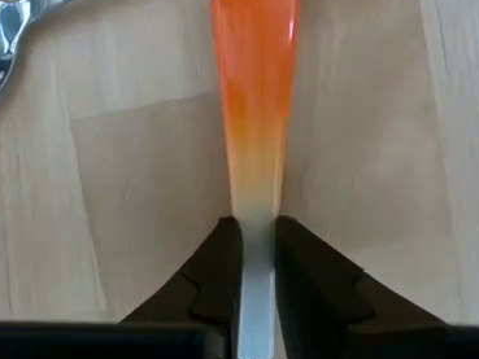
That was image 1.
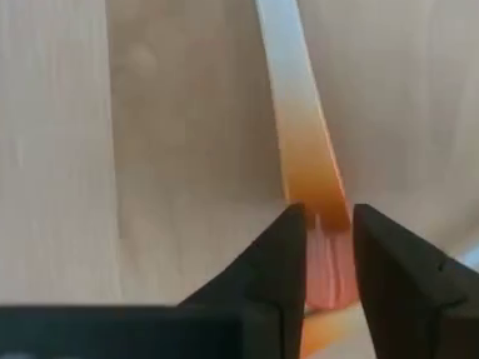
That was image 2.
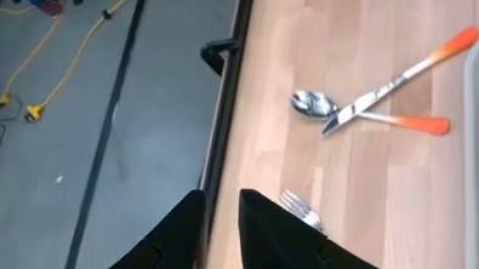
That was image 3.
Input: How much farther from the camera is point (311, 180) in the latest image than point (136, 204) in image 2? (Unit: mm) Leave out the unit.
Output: 452
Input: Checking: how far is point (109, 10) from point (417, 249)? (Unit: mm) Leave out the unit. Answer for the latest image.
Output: 2550
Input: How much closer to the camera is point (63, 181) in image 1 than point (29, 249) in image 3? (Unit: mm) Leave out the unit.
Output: 1936
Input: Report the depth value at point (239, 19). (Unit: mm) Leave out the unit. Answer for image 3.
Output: 740
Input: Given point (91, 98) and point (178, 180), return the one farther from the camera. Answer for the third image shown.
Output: point (91, 98)
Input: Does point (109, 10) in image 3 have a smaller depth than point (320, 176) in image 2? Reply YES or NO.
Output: NO.
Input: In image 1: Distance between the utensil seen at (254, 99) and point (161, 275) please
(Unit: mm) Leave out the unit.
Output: 53
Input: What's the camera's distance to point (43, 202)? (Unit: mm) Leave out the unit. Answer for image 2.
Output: 120
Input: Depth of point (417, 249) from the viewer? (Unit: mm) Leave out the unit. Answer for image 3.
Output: 482
